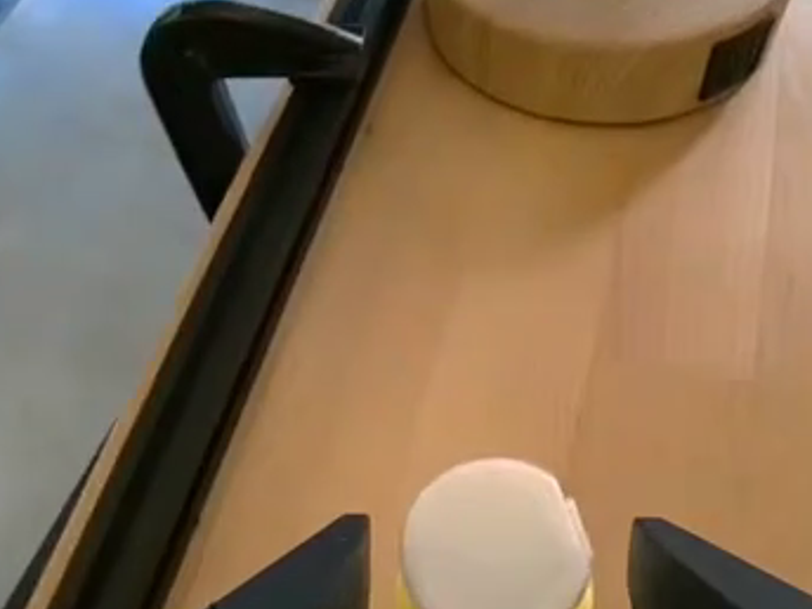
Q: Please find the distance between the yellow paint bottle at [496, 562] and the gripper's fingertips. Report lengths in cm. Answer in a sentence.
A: The Euclidean distance from the gripper fingertips to the yellow paint bottle at [496, 562] is 0.5 cm.
